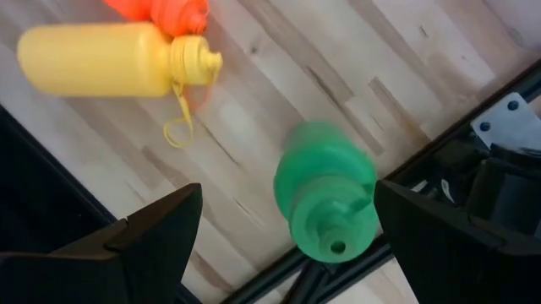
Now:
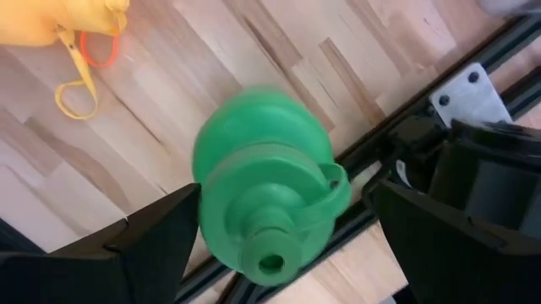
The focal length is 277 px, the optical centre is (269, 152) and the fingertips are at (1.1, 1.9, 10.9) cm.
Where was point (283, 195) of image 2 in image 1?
[341, 206]
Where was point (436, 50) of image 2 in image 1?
[476, 82]
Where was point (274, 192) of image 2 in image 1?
[335, 205]
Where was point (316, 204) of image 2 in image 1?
[363, 210]
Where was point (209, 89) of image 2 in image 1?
[277, 120]
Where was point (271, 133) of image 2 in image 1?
[329, 165]
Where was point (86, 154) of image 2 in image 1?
[181, 173]
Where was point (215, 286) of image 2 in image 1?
[279, 288]
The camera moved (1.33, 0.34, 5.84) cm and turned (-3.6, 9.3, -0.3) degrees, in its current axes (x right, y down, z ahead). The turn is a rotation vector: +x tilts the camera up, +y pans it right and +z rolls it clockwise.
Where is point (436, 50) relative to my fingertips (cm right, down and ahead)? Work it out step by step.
In image 1: (476, 82)
Lens distortion: small
With the camera's turn undone = (476, 82) rotated by (3.6, -9.3, 0.3) degrees = (416, 72)
Parallax in y = 72 - 50 = 22 px
Pixels from centre = 72 - 152 = -80 px
Depth = (focal length · move down - pixels from centre · move ahead) / parallax = (277 · 0.34 - (-80) · 5.84) / 22 = (94.18 - (-467.2)) / 22 = 561.38 / 22 = 25.5 cm
Right of the camera ≈ 15.6 cm
Down from the camera ≈ -9.5 cm
Offset = (right, down, depth) - fingertips = (15.6, -9.5, 25.5) - (1.1, 1.9, 10.9) = (14.5, -11.4, 14.6) cm
Would closing now pinch that exact spot? no
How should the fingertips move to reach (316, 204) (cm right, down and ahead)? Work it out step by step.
In image 1: (363, 210)
Lens distortion: small, but the point shifts too little to triangulate reliably
Estimated depth ≈ 10.1 cm
Right of the camera = (x - centre x) · depth / focal length = (316 - 269) · 10.1 / 277 = 1.7 cm
Down from the camera = (y - centre y) · depth / focal length = (204 - 152) · 10.1 / 277 = 1.9 cm
Offset = (right, down, depth) - fingertips = (1.7, 1.9, 10.1) - (1.1, 1.9, 10.9) = (0.6, 0.0, -0.8) cm
Would closing now pinch that exact spot? yes
